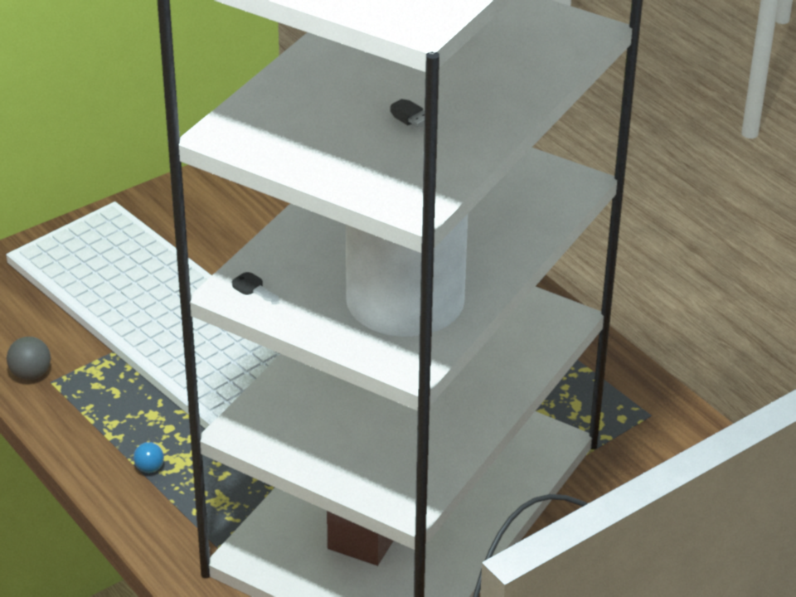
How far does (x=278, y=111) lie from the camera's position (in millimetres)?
1402

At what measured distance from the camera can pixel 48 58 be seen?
2069 millimetres

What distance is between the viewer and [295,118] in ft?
4.579

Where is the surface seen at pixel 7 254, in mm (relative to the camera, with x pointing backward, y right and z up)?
(-1951, -381, 43)

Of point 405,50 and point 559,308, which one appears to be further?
point 559,308

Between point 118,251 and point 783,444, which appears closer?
point 783,444

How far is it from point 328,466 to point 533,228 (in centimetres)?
24.0

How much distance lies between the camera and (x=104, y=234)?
196.9 cm

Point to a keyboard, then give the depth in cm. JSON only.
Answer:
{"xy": [139, 305], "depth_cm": 188.6}

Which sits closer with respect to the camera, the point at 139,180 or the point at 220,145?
the point at 220,145

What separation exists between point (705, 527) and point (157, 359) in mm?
751

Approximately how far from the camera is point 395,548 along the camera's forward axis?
1.653 metres

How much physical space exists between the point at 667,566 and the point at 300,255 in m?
0.430

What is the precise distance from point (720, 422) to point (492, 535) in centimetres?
26.3

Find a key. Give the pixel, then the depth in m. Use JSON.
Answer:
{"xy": [253, 286], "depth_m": 1.467}

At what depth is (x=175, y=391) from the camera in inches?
70.78

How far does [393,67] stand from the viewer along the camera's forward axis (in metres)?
1.446

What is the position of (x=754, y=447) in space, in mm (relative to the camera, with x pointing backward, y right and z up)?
(-1183, 211, -88)

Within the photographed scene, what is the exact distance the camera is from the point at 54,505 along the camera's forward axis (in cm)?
243.4
